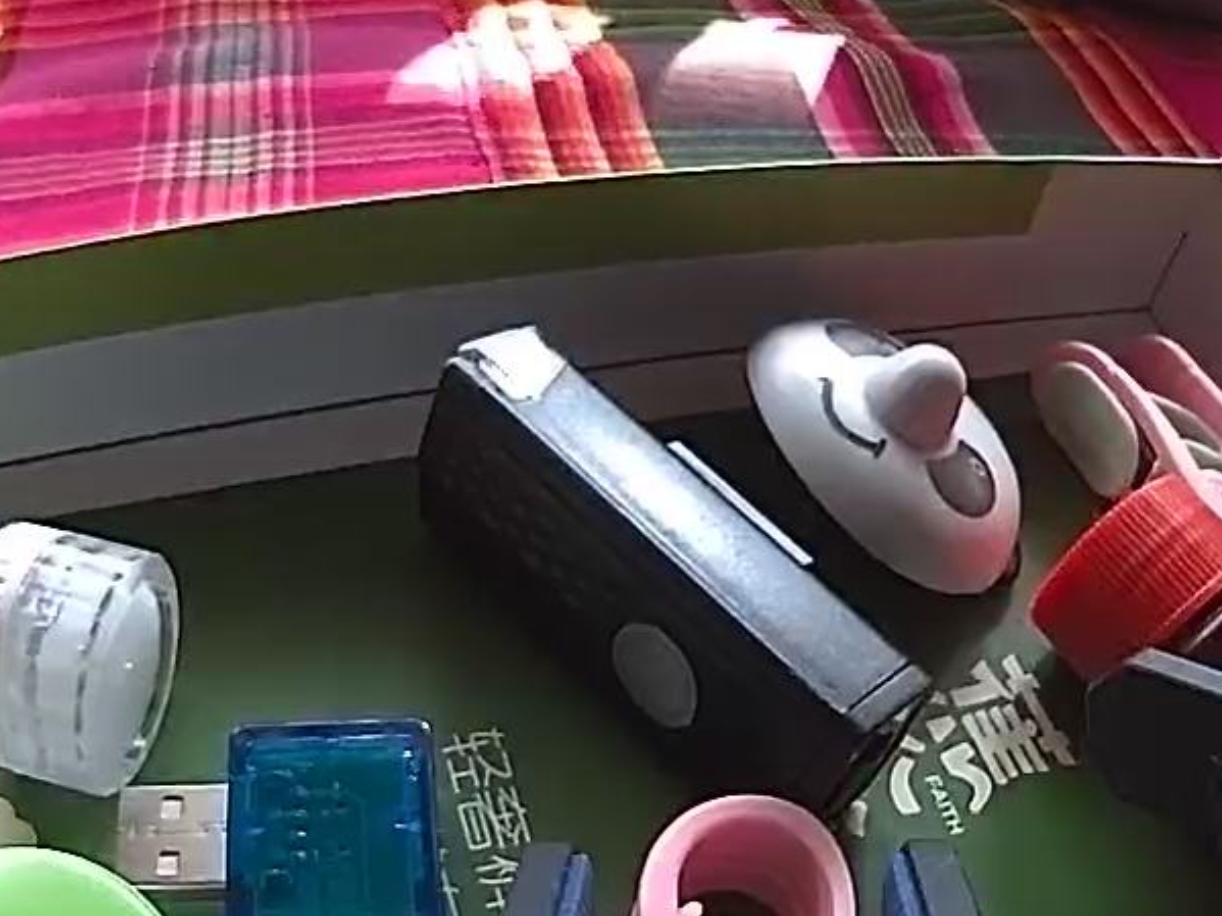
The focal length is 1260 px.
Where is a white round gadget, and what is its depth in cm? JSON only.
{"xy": [884, 435], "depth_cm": 15.6}
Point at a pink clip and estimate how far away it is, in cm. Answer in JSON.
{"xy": [1063, 390], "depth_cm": 18.6}
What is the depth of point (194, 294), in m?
0.15
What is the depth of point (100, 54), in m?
0.22
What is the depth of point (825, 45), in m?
0.26
